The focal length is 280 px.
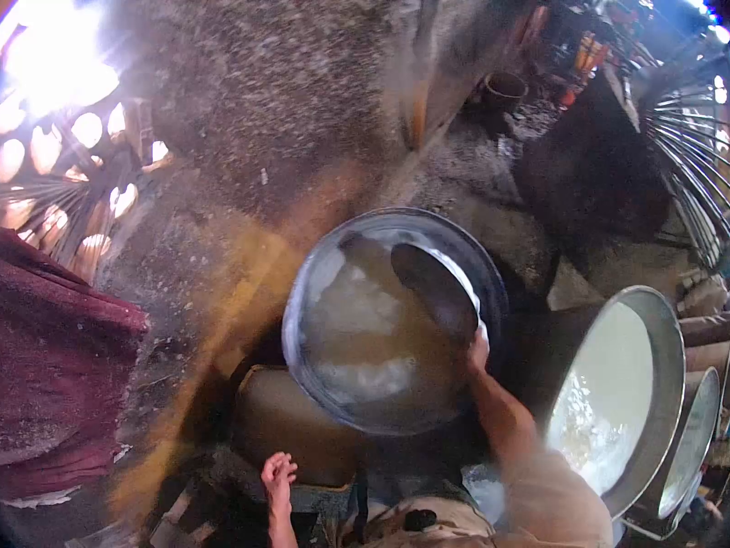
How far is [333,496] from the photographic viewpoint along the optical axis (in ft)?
3.25

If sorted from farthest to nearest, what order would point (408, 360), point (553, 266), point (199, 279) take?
point (553, 266), point (408, 360), point (199, 279)

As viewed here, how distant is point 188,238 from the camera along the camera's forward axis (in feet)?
1.43

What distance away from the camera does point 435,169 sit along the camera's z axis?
139.8cm

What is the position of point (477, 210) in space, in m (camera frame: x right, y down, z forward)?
(0.596, -0.335, 1.386)

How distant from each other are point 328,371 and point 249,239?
16.90 inches

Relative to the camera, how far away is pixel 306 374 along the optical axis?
725mm

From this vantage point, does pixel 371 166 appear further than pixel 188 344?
Yes

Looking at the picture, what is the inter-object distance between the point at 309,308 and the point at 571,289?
1.24 m

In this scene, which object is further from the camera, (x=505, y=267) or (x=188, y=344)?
(x=505, y=267)

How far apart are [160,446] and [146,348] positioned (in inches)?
25.14

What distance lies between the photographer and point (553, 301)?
46.72 inches

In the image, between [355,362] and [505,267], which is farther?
[505,267]

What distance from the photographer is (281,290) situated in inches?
36.62

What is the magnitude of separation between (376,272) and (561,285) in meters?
1.03

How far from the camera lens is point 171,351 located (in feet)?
1.82

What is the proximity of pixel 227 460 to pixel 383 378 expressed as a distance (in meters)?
1.00

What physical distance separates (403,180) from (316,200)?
0.69 meters

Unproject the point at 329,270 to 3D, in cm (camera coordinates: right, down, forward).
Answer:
(-10.2, -1.1, 81.3)

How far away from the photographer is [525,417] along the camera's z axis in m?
0.35

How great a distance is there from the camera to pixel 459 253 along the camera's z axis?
0.79m

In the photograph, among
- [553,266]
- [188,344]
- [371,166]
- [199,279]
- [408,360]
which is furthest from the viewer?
[553,266]

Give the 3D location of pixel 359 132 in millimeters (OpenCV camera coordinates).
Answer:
(-15, -402, 727)
